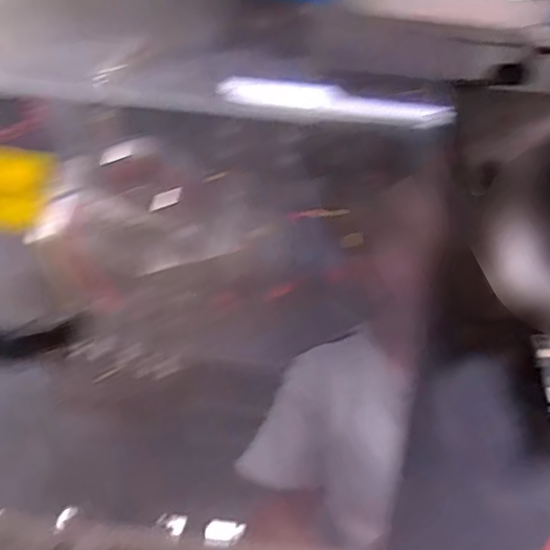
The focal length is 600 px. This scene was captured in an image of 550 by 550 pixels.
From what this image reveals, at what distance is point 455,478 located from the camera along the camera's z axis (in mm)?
526

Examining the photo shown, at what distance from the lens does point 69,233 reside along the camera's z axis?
21.40 inches

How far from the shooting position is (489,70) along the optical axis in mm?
747

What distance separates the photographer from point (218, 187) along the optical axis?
605 mm

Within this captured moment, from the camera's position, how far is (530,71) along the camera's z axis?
0.724 meters

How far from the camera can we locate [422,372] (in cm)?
57.2

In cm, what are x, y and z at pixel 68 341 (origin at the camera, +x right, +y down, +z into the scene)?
(-10.5, 3.4, 31.9)

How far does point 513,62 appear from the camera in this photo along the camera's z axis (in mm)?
739

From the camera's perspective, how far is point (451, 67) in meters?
0.751

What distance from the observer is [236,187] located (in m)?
0.612
